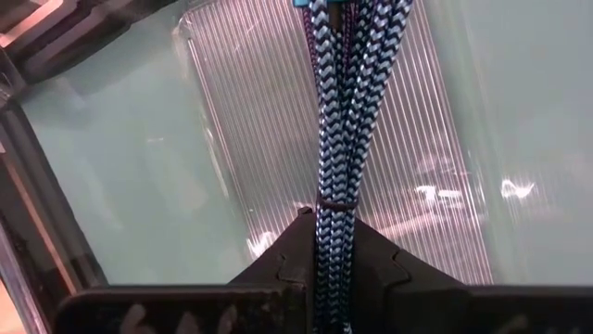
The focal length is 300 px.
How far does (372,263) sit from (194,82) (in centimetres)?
14.5

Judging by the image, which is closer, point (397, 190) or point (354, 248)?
point (354, 248)

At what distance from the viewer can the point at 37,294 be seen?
0.211 metres

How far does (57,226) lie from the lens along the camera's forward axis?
0.198 meters

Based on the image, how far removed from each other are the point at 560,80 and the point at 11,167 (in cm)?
31.3

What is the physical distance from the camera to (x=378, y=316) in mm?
66

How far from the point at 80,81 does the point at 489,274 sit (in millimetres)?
259

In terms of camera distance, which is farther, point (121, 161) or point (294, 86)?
point (121, 161)

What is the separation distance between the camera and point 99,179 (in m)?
0.192

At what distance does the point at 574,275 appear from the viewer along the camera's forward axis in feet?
0.472

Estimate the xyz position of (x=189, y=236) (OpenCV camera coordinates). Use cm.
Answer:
(-6.8, 4.1, 18.5)

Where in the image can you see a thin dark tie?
(335, 201)

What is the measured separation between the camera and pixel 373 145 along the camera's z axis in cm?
15.4

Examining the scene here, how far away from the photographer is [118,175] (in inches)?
7.43

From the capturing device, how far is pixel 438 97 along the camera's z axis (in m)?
0.144

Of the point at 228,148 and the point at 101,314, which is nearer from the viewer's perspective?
the point at 101,314

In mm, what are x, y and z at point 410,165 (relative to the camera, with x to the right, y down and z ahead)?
(57, -2, 152)

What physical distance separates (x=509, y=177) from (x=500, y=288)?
5.26 inches
